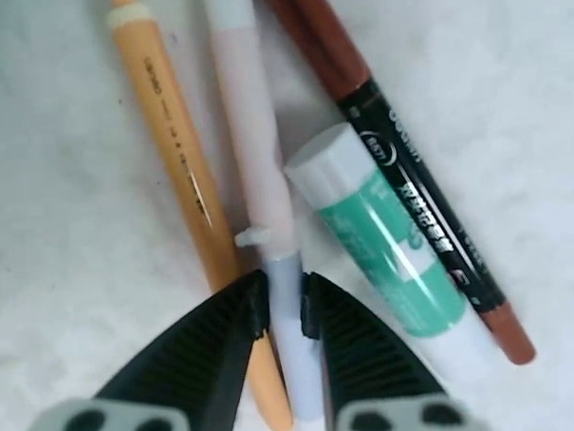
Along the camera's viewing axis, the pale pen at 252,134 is 122 millimeters out.
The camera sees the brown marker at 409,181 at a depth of 128 millimeters.
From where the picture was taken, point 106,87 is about 123 millimeters away.
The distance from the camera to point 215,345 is 98 millimeters.
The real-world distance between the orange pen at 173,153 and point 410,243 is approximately 74 millimeters.
